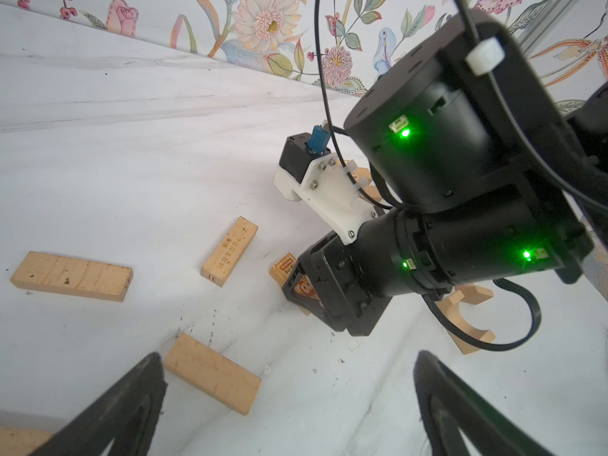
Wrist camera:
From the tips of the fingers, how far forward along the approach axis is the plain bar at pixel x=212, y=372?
6.9 cm
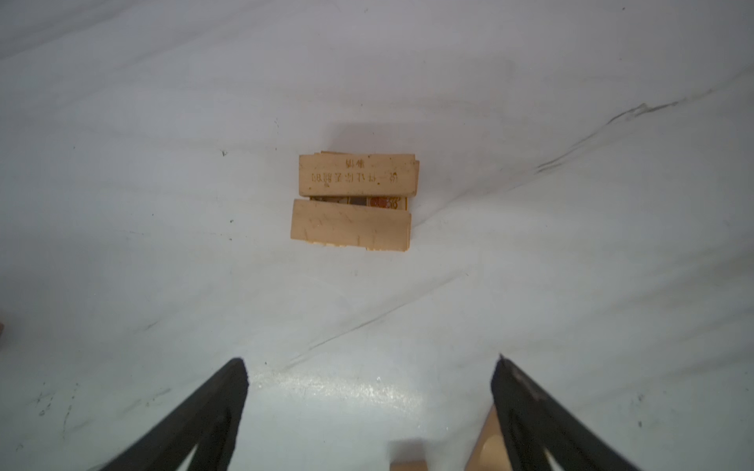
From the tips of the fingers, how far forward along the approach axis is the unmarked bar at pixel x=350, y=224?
8.8 cm
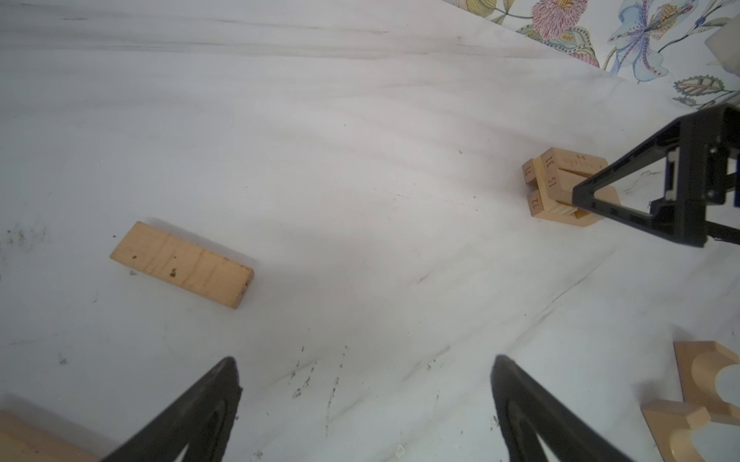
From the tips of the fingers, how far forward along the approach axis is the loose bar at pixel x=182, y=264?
7.3 cm
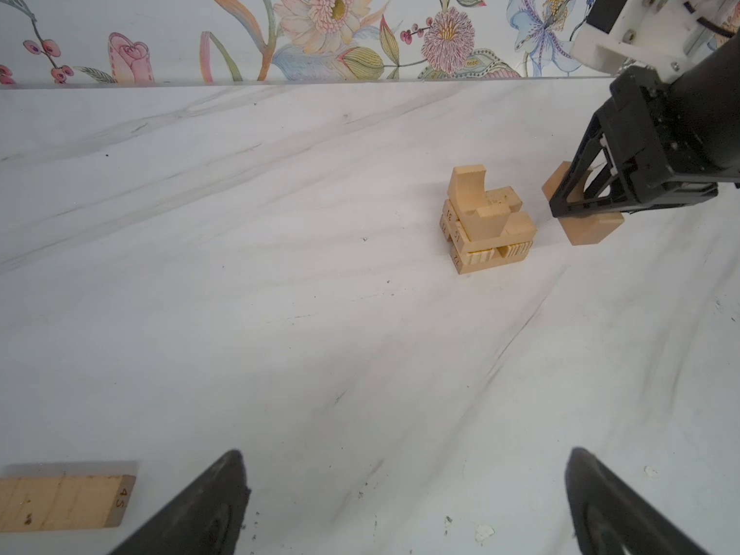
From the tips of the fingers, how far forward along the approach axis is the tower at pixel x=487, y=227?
20.6 cm
